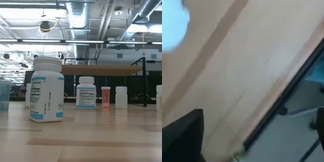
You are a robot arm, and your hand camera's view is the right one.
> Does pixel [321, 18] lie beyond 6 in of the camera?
Yes
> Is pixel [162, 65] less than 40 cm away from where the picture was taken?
Yes
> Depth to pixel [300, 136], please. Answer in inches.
48.1 in
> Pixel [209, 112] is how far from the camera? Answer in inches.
11.9 in
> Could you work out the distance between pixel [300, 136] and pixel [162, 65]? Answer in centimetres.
110.9 cm
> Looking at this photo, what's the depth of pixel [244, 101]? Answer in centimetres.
31.9 cm
